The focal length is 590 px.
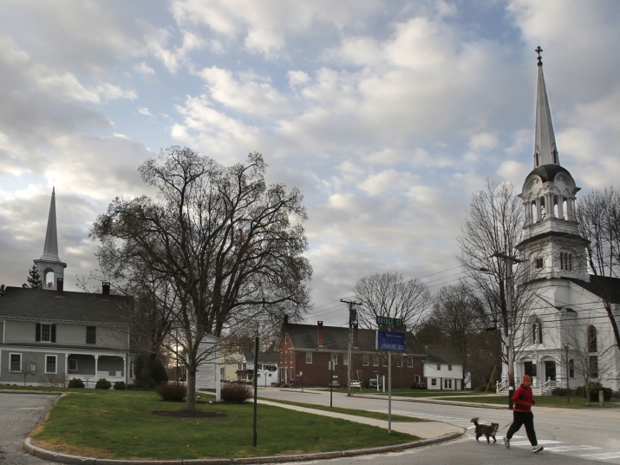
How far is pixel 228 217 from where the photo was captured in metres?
27.0

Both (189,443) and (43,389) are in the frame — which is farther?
(43,389)

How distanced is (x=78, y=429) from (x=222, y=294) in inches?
595

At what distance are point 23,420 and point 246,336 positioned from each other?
27.6 ft

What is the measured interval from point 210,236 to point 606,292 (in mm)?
37100

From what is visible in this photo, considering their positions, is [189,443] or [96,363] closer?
[189,443]

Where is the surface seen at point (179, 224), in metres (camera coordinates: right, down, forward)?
(-5.71, -0.36, 25.75)

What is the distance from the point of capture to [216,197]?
27713 mm

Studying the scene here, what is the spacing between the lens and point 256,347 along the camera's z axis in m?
13.7

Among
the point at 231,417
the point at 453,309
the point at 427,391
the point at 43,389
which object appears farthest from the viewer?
the point at 453,309

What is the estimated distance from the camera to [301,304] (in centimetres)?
4001

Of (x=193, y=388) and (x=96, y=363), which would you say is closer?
(x=193, y=388)

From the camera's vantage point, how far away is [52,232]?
62.3 meters

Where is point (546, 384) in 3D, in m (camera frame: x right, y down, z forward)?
(21.75, 13.99, 53.88)

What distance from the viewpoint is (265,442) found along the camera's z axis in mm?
14130

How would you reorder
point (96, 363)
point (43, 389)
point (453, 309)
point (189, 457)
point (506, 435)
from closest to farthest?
point (189, 457) → point (506, 435) → point (43, 389) → point (96, 363) → point (453, 309)

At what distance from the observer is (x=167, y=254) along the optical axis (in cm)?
2573

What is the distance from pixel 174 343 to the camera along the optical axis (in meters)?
22.8

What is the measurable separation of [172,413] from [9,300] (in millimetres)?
35740

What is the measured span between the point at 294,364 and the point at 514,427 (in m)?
66.8

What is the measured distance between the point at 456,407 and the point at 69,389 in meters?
23.9

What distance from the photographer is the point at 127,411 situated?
21186 millimetres

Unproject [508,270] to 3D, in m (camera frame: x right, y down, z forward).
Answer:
(12.88, 2.45, 38.11)
